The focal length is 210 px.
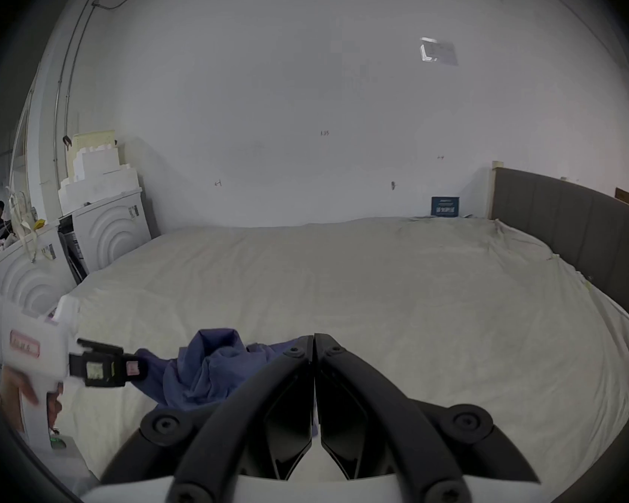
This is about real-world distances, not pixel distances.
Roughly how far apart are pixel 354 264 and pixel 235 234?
2.175 feet

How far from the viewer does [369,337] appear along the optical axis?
0.377 m

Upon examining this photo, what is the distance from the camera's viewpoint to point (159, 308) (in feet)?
1.577

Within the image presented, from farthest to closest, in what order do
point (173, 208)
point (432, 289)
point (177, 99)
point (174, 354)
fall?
point (173, 208)
point (177, 99)
point (432, 289)
point (174, 354)

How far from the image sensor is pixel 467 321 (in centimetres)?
36.1

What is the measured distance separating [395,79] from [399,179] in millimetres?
540

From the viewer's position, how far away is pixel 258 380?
2.58 inches

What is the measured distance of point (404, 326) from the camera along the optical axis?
1.272 feet

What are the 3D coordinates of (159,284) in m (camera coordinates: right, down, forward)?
(-0.525, 0.115, 0.595)

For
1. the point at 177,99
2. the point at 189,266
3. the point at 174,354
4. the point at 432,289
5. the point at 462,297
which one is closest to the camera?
the point at 174,354

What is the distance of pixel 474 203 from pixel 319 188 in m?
0.905

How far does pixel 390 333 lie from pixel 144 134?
181.3cm

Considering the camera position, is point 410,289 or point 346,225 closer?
point 410,289

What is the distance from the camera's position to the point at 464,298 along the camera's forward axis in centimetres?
42.4

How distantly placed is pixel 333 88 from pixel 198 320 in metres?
1.129

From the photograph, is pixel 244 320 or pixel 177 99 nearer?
pixel 244 320

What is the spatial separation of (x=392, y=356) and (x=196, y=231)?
1.208m

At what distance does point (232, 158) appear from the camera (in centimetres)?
106.8

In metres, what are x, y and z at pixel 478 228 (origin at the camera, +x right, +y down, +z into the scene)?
(0.752, -0.101, 0.781)

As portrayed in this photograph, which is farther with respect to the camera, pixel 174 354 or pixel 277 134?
pixel 277 134

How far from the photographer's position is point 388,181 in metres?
1.020

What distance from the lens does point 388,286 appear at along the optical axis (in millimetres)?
518

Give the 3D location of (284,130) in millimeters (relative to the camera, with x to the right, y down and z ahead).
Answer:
(-160, -623, 980)
